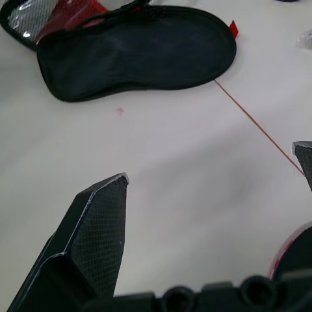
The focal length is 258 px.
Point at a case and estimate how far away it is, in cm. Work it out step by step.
Location: (136, 55)
Opposite edges: (37, 59), (233, 35)
Apparent size = √((233 − 37)² + (59 − 35)²) = 197 px
Physical size ≈ 28.1 cm
Depth = focal length × physical size / apparent size = 258 × 28.1 / 197 = 36.8 cm
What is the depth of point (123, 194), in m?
0.10
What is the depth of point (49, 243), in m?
0.06
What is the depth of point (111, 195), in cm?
8.5
